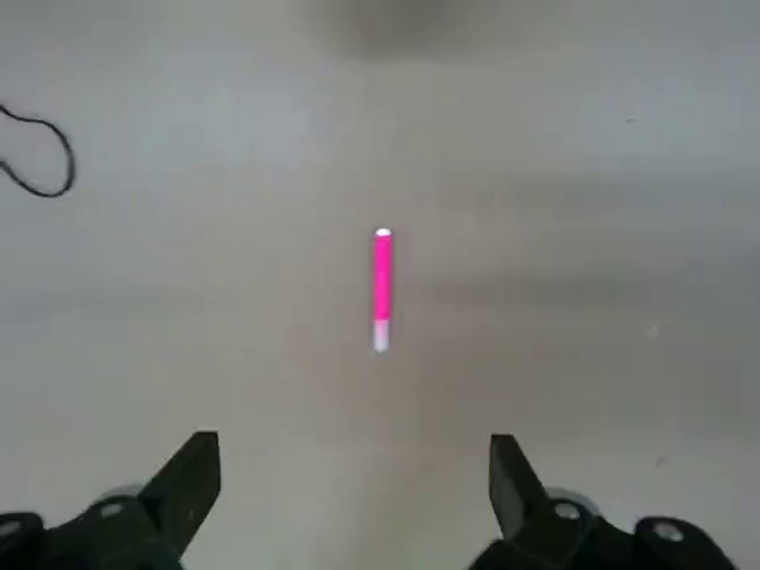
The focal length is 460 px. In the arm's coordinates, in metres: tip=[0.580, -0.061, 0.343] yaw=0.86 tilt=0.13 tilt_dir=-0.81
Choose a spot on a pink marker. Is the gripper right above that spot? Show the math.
Pink marker: pixel (384, 236)
Going straight down, the gripper lands at: (383, 258)
Offset right in the picture ≈ 0.000 m
Offset up in the picture ≈ 0.023 m
Picture right, in the arm's axes = (cos(yaw), sin(yaw)) = (cos(0.86), sin(0.86)) = (0.652, 0.758)
Picture up, in the arm's axes = (-sin(yaw), cos(yaw)) = (-0.758, 0.652)
Move = offset right × picture right + offset up × picture up = 0.000 × (0.652, 0.758) + 0.023 × (-0.758, 0.652) = (-0.017, 0.015) m
Target = tip + move = (0.580, -0.061) + (-0.017, 0.015) = (0.563, -0.046) m
Distance to move = √((-0.017)² + 0.015²) = 0.023 m
Lined up (within 0.02 m)? 0.023 ≥ 0.02, so no
